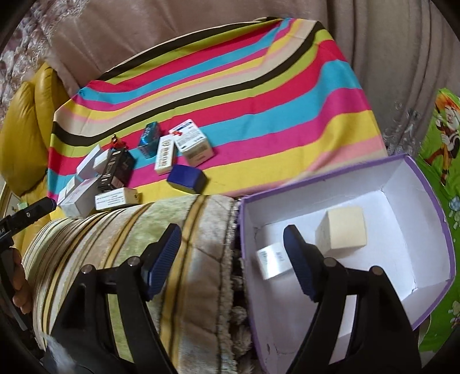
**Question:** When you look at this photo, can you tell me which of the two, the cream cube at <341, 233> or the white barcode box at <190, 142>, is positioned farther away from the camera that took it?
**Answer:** the white barcode box

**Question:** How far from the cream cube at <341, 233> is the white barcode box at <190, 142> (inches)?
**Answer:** 8.9 in

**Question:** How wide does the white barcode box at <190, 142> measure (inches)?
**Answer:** 1.6 in

